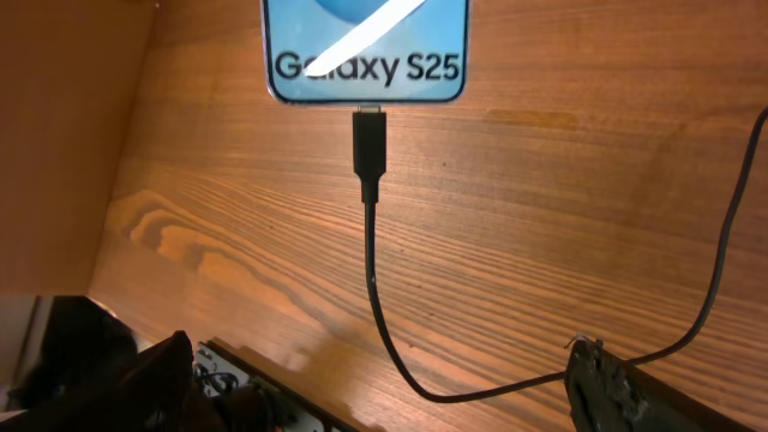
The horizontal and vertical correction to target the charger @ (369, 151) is zero centimetres left and three centimetres up.
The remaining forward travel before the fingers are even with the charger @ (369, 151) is seven centimetres.
